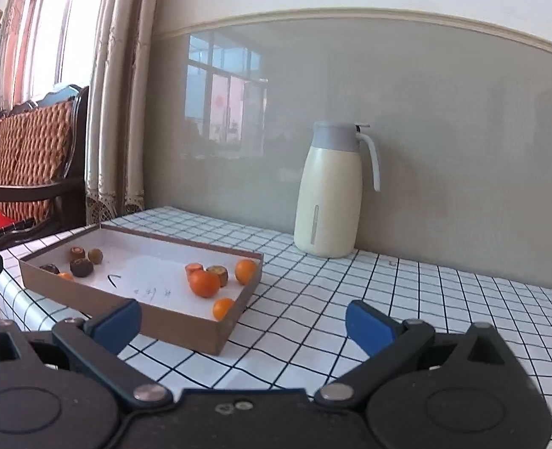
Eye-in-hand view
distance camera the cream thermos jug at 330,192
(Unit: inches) 23.7 in
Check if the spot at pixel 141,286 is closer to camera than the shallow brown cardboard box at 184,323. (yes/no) No
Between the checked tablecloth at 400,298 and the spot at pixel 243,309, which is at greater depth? The checked tablecloth at 400,298
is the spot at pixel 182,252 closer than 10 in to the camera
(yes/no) No
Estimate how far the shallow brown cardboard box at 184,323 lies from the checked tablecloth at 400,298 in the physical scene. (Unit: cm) 35.0 cm
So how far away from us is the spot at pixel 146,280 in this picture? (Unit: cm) 45.1 cm
